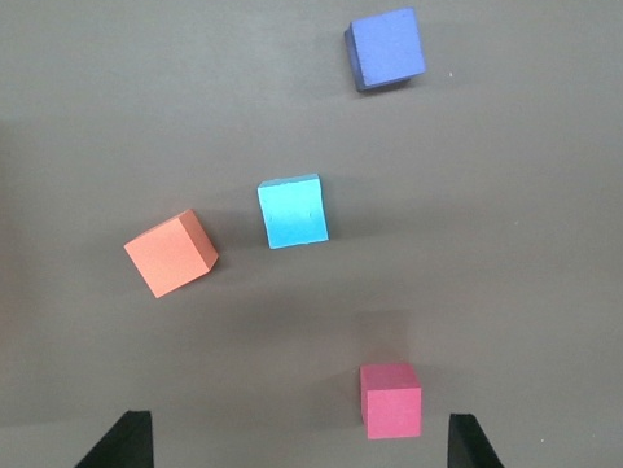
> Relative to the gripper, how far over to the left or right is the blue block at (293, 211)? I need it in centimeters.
2.9 cm to the left.
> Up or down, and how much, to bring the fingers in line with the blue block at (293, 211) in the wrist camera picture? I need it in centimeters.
Move 5.6 cm up.
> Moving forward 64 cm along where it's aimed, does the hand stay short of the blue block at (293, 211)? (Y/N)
N
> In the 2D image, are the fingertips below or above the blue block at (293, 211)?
The fingertips appear below the blue block at (293, 211) in the 2D image.
